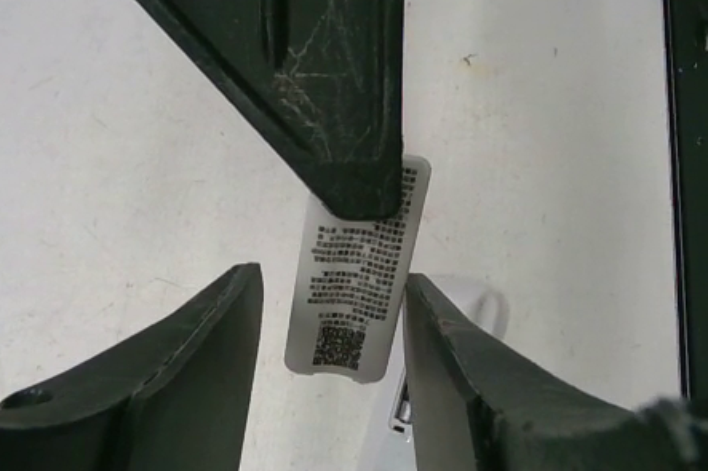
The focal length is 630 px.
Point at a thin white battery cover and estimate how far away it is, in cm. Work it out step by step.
Location: (354, 278)
Edges: (301, 252), (405, 275)
Size in the image = sqrt((405 - 301)^2 + (275 - 252)^2) = 107 px
True size: about 2.3 cm
Depth = focal length * true size / size in the image = 630 * 2.3 / 107 = 13.5 cm
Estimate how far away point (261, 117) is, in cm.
11.5
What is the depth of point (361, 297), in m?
0.138
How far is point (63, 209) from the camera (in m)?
0.444
